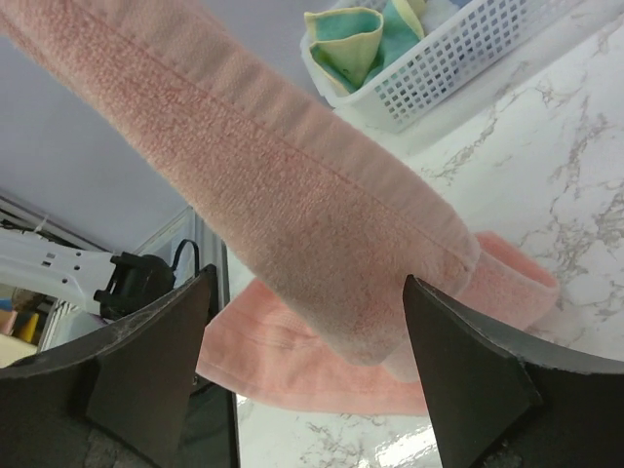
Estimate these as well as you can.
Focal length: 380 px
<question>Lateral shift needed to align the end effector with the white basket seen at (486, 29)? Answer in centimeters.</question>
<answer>19.4 centimeters to the right</answer>
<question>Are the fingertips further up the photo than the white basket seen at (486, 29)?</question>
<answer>no</answer>
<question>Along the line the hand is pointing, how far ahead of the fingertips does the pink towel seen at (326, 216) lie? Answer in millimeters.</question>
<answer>approx. 19 millimeters</answer>
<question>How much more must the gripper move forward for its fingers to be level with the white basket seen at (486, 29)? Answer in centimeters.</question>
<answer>approx. 34.9 centimeters</answer>
